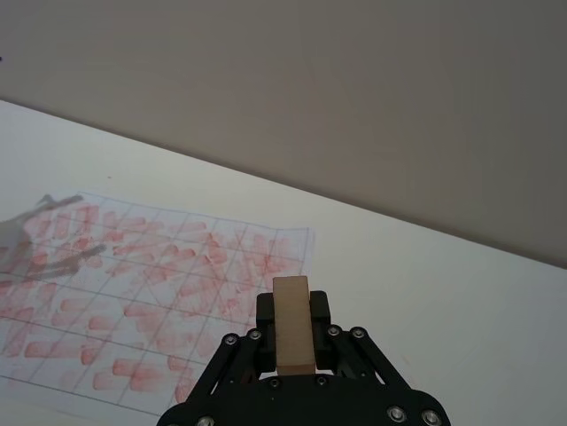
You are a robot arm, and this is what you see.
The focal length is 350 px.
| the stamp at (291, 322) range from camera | 15.3 centimeters |
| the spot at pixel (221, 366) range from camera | 12.8 centimeters |
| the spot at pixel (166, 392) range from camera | 24.0 centimeters |
